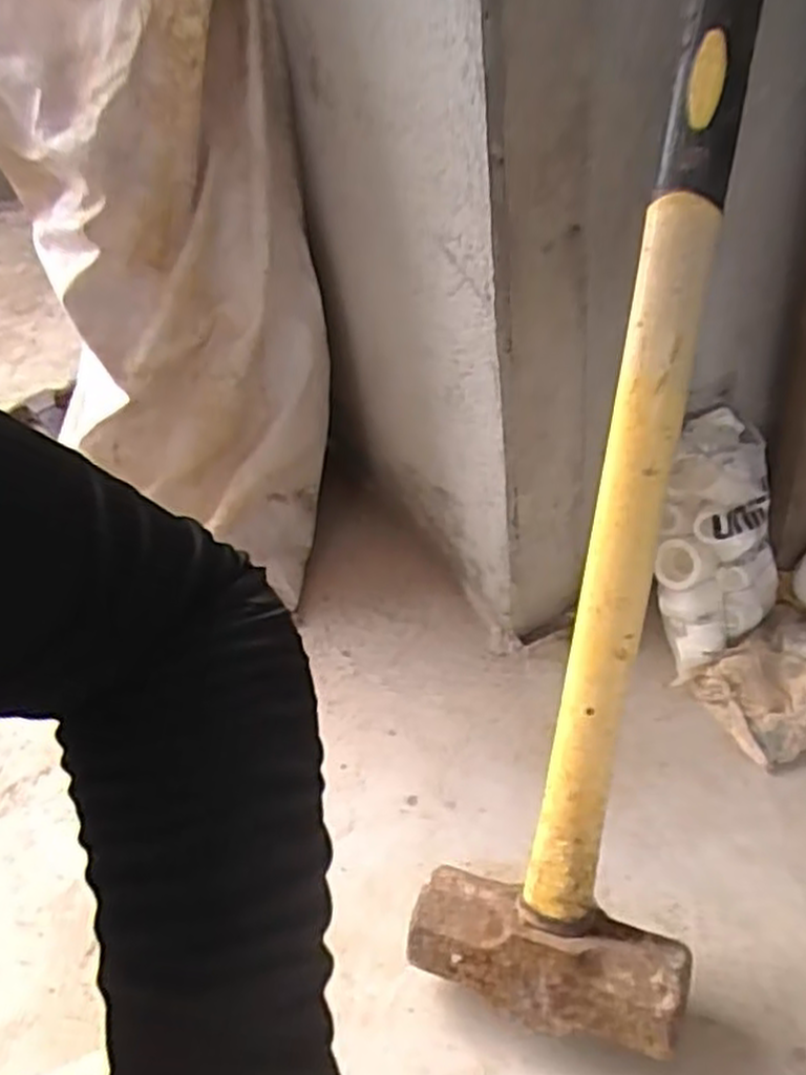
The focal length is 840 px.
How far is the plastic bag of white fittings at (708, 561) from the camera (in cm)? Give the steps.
Edges: (699, 413), (723, 650)
Actual size ≈ 20.7 cm
Size in pixels = √((723 − 699)² + (650 − 413)²) = 238 px
Depth = focal length × actual size ÷ size in pixels = 840 × 20.7 ÷ 238 = 73.1 cm
